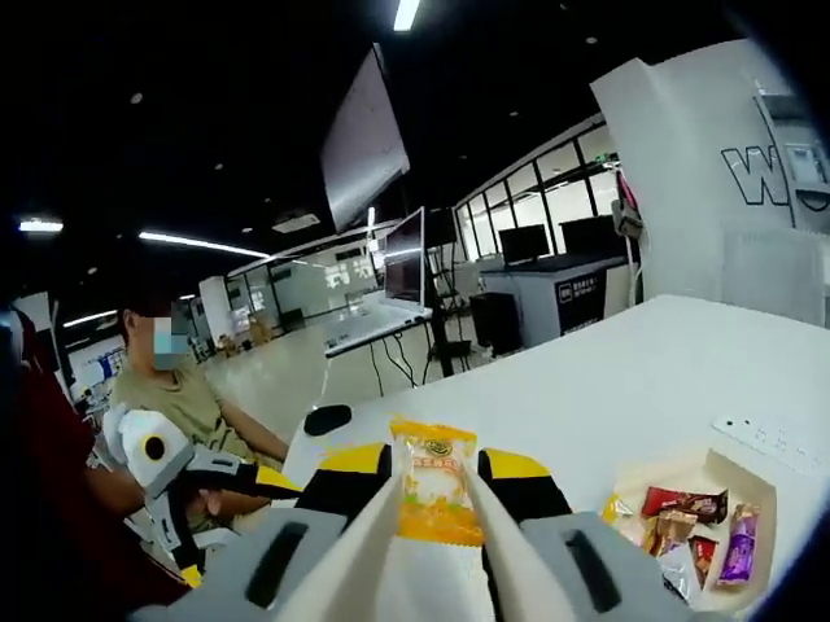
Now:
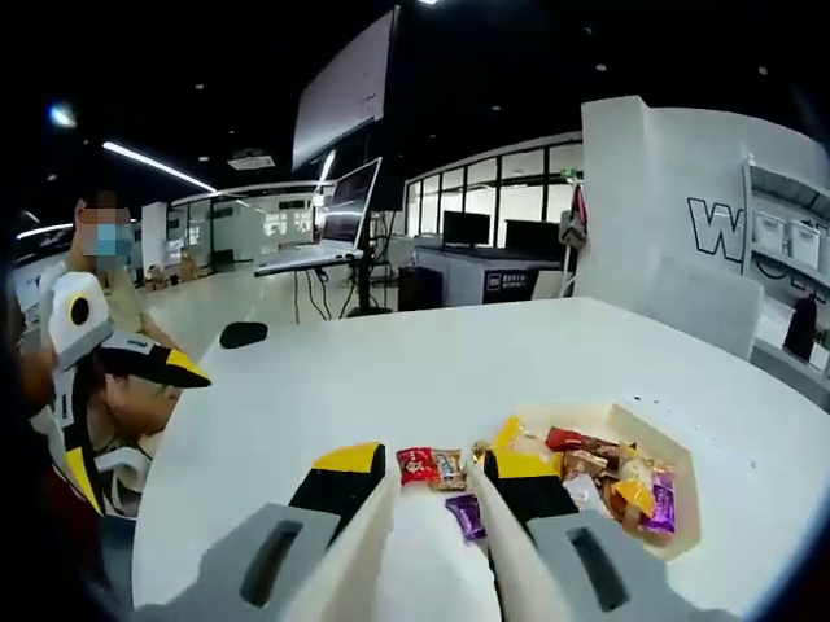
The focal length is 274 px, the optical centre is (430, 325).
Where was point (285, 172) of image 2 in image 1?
[332, 229]
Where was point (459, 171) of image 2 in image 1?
[500, 185]
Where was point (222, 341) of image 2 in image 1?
[307, 429]
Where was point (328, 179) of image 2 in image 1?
[377, 223]
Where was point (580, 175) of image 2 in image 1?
[614, 157]
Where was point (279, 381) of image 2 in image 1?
hidden
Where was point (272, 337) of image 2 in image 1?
[357, 417]
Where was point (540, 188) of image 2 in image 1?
[582, 182]
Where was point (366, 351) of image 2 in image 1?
[455, 424]
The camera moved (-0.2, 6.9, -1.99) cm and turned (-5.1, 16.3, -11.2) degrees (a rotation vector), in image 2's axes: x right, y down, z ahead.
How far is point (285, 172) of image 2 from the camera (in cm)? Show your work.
Match in image 1: (332, 229)
Lens distortion: too large to triangulate
Depth by eye ≈ 453.5 cm
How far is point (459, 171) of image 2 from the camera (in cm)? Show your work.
Match in image 1: (500, 185)
Lens distortion: too large to triangulate
Depth by eye ≈ 455.4 cm
